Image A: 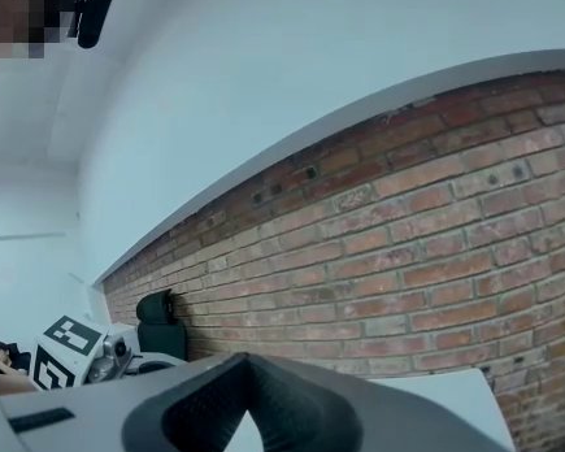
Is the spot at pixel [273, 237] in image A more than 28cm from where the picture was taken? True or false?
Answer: True.
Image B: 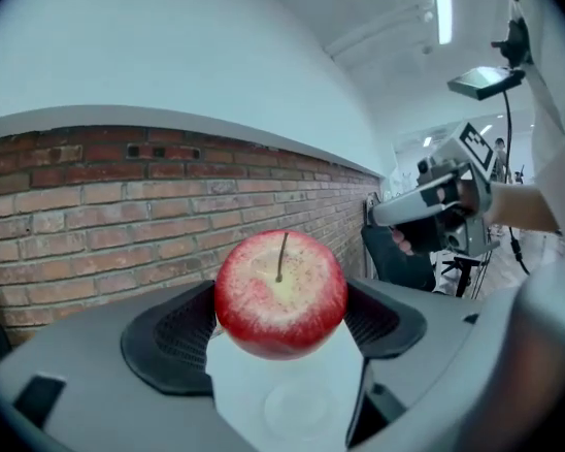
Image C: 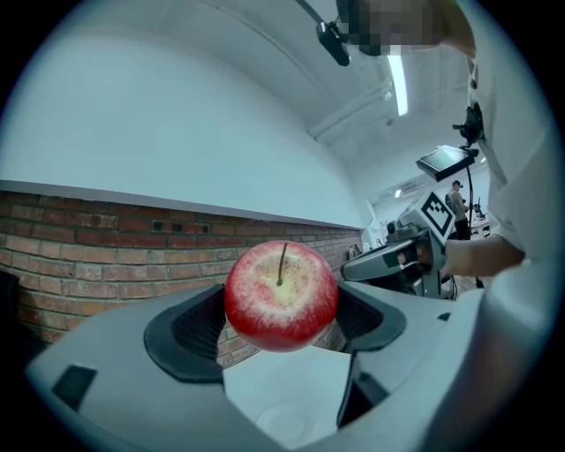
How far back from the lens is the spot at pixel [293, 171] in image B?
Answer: Approximately 78.2cm.
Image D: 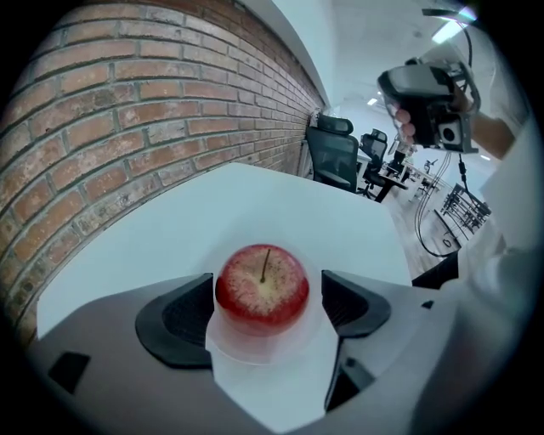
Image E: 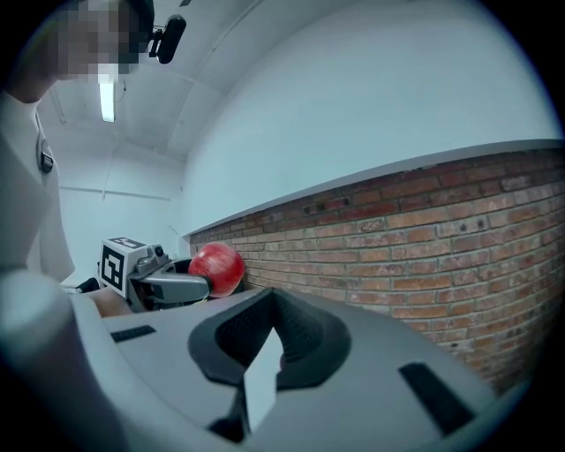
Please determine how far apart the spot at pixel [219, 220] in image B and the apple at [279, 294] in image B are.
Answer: Approximately 49.0cm.
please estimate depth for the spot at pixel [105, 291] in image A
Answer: Approximately 160.0cm.
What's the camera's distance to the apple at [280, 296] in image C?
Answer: Approximately 6.3cm.
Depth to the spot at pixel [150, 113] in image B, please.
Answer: Approximately 24.6cm.
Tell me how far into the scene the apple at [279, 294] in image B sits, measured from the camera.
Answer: Approximately 6.4cm.
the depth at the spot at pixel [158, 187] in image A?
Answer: Approximately 72.7cm.
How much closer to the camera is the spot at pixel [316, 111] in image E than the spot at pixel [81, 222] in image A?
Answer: 120.4cm.
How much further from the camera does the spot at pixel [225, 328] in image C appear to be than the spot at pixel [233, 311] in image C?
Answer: Approximately 38.3cm.
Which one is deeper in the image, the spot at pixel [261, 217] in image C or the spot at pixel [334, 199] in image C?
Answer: The spot at pixel [334, 199] in image C.
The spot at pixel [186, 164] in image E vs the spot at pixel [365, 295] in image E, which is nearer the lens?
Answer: The spot at pixel [365, 295] in image E.
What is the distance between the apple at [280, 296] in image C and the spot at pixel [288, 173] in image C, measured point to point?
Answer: Approximately 92.4cm.
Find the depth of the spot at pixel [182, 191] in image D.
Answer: Approximately 31.2cm.
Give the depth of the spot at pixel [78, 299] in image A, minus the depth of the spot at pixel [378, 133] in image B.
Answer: -102.0cm.
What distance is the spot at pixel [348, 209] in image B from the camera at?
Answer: Approximately 129.5cm.
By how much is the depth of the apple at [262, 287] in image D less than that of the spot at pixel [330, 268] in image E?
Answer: 49.3cm.
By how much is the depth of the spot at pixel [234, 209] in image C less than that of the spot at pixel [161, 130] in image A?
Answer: 21.7cm.
